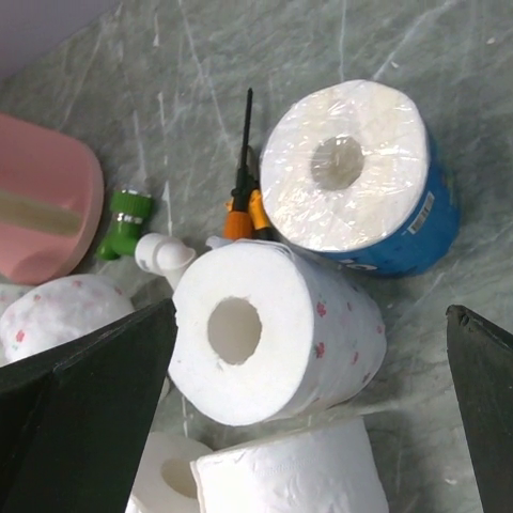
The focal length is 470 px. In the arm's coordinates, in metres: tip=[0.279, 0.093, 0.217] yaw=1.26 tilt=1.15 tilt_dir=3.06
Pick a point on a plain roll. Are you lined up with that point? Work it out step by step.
Plain roll: pixel (280, 342)
Where the gripper would land if lowered straight down: (456, 338)
Offset right in the image ≈ -0.071 m
Offset up in the image ≈ -0.005 m
Image right, in the arm's axes = (cos(yaw), sin(yaw)) = (cos(1.26), sin(1.26)) = (0.306, 0.952)
Image up, in the arm's axes = (-sin(yaw), cos(yaw)) = (-0.952, 0.306)
Move = offset right × image right + offset up × image up = -0.071 × (0.306, 0.952) + (-0.005) × (-0.952, 0.306) = (-0.017, -0.069) m
Goal = tip + move = (0.279, 0.093) + (-0.017, -0.069) = (0.262, 0.024) m
Length of the move = √((-0.017)² + (-0.069)²) = 0.071 m
Lined up (within 0.02 m)? 0.071 ≥ 0.02, so no
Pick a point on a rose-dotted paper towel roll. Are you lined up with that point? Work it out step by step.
Rose-dotted paper towel roll: pixel (78, 304)
Where the gripper would land if lowered straight down: (456, 338)
Offset right in the image ≈ -0.292 m
Offset up in the image ≈ 0.031 m
Image right, in the arm's axes = (cos(yaw), sin(yaw)) = (cos(1.26), sin(1.26)) = (0.306, 0.952)
Image up, in the arm's axes = (-sin(yaw), cos(yaw)) = (-0.952, 0.306)
Move = offset right × image right + offset up × image up = -0.292 × (0.306, 0.952) + 0.031 × (-0.952, 0.306) = (-0.119, -0.268) m
Goal = tip + move = (0.279, 0.093) + (-0.119, -0.268) = (0.160, -0.175) m
Length of the move = √((-0.119)² + (-0.268)²) = 0.293 m
Lined up (within 0.02 m)? 0.293 ≥ 0.02, so no
